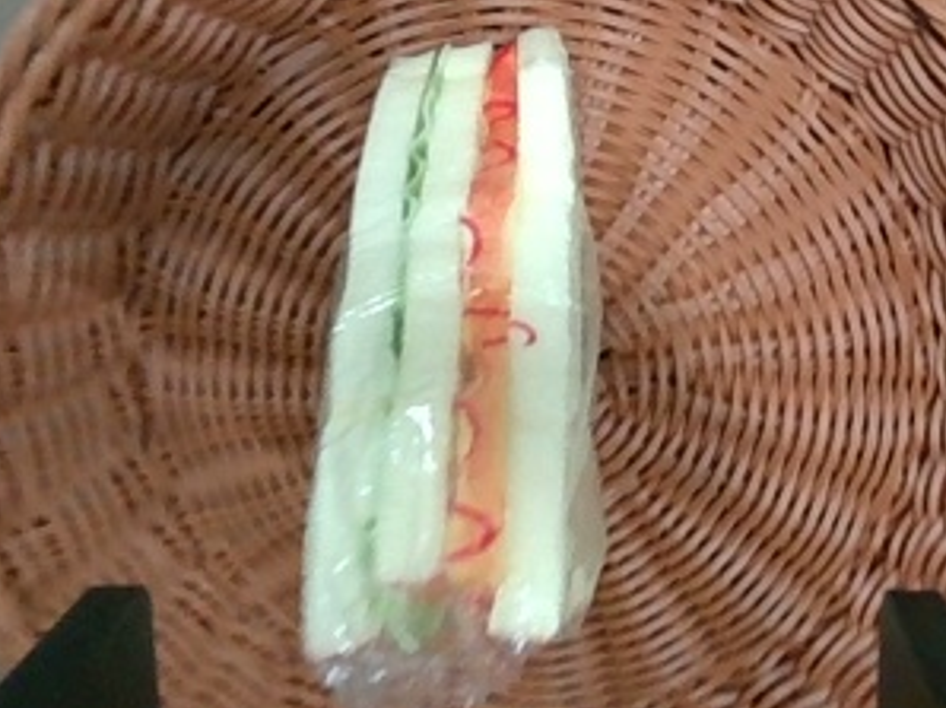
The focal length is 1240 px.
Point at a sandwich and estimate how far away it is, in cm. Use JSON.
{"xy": [452, 350], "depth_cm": 24.9}
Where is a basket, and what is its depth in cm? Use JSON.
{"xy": [931, 233], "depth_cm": 32.9}
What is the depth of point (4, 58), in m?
0.281
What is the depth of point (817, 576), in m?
0.343
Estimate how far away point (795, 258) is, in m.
0.329
